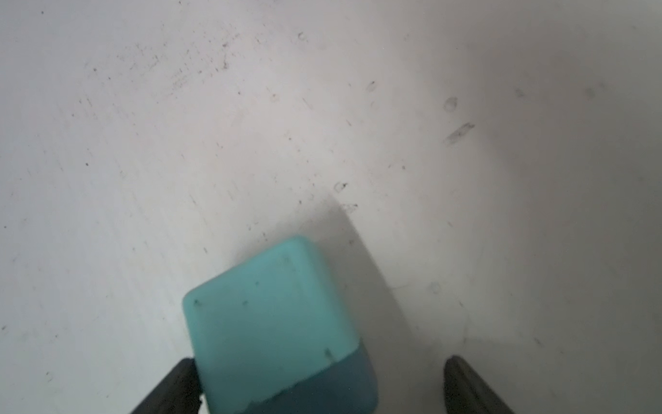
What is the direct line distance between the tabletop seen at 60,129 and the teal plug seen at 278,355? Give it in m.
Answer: Straight line: 0.133 meters.
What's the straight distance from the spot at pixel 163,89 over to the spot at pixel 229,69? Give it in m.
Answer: Roughly 0.029 meters in a straight line.
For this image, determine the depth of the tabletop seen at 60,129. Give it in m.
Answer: I'd estimate 0.134 meters.
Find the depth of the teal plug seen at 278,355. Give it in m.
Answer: 0.081 meters, roughly.
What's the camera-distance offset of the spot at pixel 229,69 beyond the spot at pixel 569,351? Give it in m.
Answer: The spot at pixel 229,69 is 0.030 meters farther back.
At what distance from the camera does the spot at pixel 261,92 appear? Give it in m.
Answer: That's 0.125 meters.
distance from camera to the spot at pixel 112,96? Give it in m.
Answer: About 0.134 meters.
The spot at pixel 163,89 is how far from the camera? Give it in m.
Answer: Depth: 0.131 meters.
